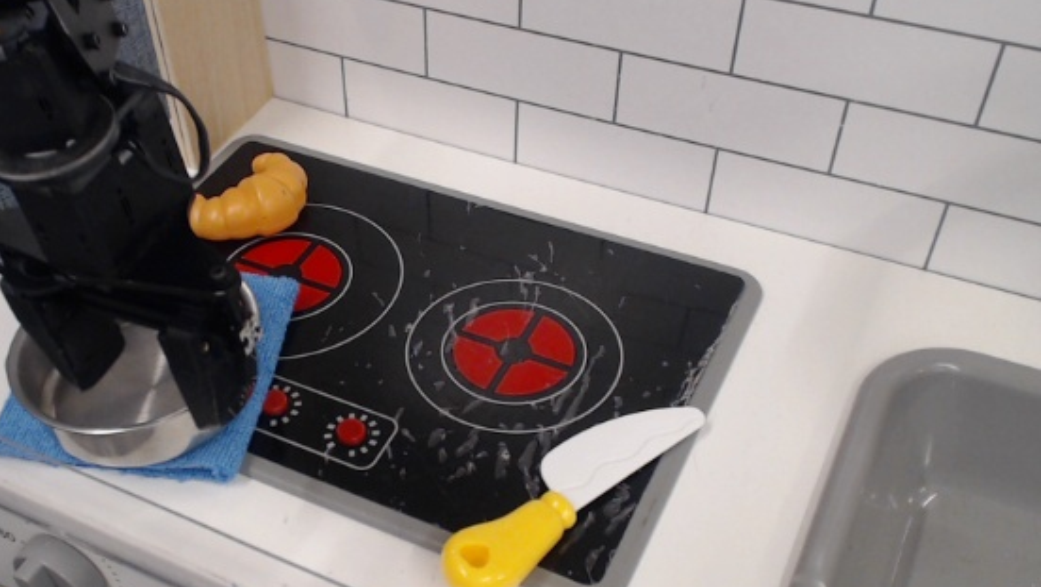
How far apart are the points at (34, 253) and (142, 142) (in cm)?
5.4
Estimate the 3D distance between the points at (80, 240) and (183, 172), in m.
0.044
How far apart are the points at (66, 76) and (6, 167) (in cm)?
3.2
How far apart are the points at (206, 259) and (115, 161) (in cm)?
4.0
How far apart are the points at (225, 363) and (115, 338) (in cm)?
6.0
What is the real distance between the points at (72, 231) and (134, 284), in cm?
2.4
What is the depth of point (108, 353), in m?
0.424
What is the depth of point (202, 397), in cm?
37.7
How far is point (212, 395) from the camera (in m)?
0.376
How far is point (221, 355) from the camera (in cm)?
37.1
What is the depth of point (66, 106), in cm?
31.7
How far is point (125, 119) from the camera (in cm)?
34.3
